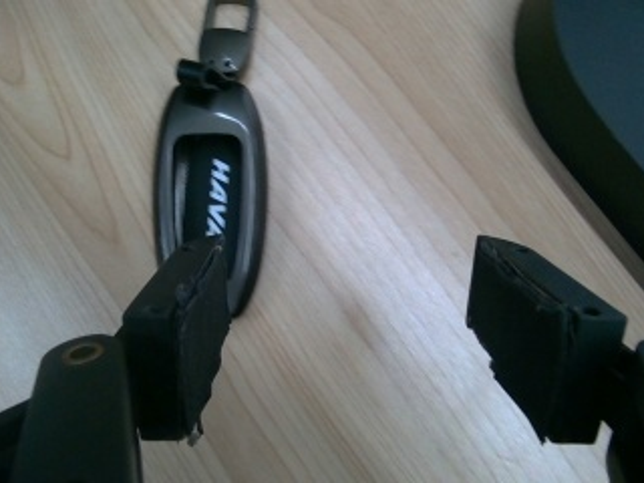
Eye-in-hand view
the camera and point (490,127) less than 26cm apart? yes
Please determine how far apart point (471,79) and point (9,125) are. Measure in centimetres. It's about 19.2cm.
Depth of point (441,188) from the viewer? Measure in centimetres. It's about 17.8cm away.
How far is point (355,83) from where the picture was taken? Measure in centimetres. About 18.4cm from the camera.
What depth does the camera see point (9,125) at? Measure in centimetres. That's 17.1cm.
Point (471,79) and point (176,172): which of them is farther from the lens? The farther one is point (471,79).
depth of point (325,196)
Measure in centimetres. Somewhere near 17.4cm.
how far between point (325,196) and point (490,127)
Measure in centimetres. About 7.6cm, straight-line.
